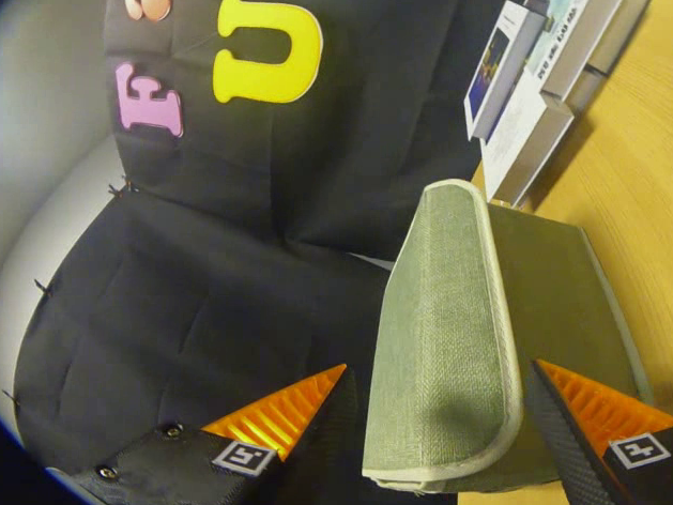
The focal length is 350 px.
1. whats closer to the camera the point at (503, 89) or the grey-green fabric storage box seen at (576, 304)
The grey-green fabric storage box seen at (576, 304) is the nearer one.
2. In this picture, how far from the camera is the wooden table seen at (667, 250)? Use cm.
I'd estimate 16.5 cm.
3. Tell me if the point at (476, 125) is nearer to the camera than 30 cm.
no
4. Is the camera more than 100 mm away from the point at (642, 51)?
yes
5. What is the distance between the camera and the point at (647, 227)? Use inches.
It's 7.4 in away.
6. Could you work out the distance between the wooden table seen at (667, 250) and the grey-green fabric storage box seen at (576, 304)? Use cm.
About 8.5 cm.
